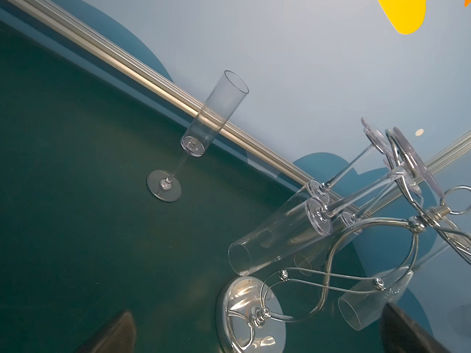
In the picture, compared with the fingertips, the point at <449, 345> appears lower.
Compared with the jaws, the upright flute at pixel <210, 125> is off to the left.
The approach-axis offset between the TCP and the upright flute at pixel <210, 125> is 32 centimeters.
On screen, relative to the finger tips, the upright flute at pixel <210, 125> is higher.
